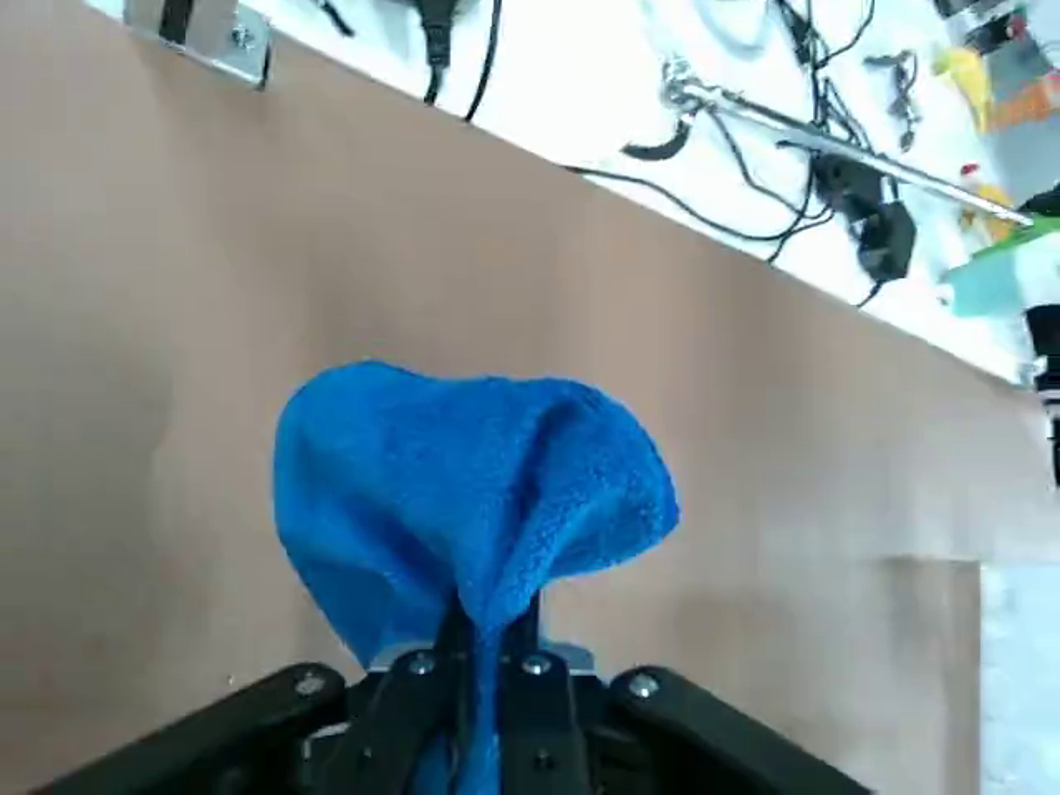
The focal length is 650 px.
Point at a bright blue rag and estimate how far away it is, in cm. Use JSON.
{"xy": [491, 487], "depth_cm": 15.1}
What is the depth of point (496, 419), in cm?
16.1
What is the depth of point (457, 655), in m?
0.12
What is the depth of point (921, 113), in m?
0.93
